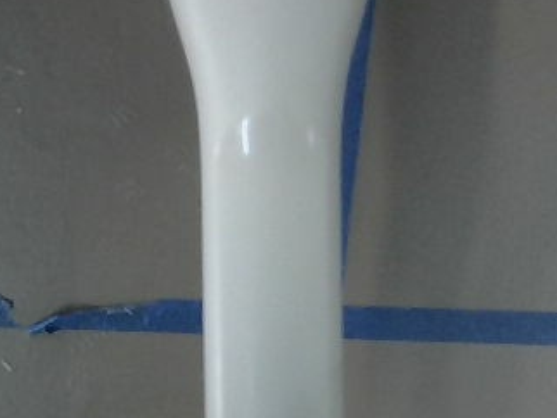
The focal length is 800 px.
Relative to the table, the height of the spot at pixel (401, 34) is 0 millimetres.
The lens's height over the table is 202 millimetres.
